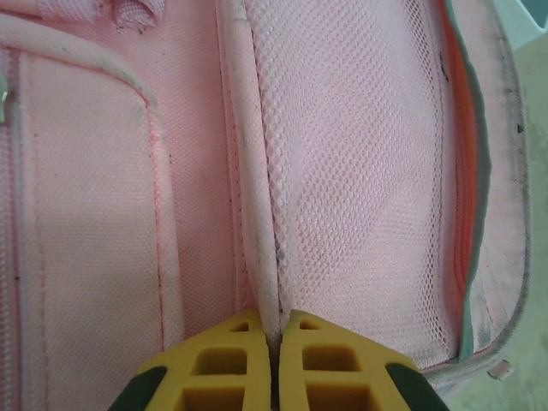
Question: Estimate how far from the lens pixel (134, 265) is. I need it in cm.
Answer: 8.7 cm

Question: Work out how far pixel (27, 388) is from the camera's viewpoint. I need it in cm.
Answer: 7.5 cm

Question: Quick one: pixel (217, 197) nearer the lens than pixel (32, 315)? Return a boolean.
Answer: False

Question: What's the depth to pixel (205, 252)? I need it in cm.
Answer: 9.6 cm

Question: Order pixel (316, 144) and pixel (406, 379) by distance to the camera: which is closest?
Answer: Pixel (406, 379)

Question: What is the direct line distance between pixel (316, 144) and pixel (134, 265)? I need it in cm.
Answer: 6.0 cm

